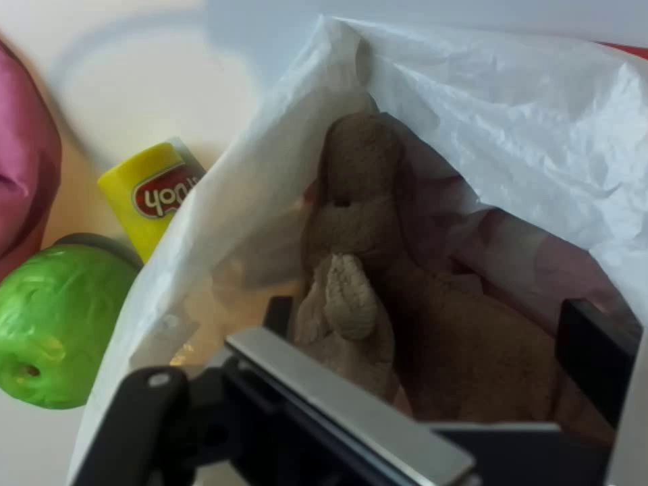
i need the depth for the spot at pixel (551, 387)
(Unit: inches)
6.2 in, roughly.
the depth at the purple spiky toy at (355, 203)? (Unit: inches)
This image doesn't seem to have a purple spiky toy in it.
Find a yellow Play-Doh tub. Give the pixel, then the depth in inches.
(146, 196), 8.5 in
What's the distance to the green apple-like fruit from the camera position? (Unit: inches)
It's roughly 9.0 in from the lens.
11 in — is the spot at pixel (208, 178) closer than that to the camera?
yes
